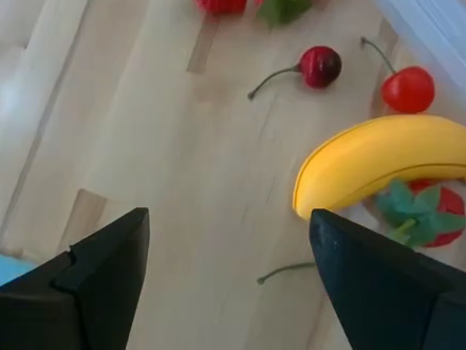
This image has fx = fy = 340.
**aim check on the banana, tolerance 5cm
Return a boolean.**
false

**How far away is the strawberry at (421,207) from the hand's fingertips?**
Something like 10.4cm.

**How much more forward travel do the fingers need to be level with the banana?**
Looks like 5.7cm.

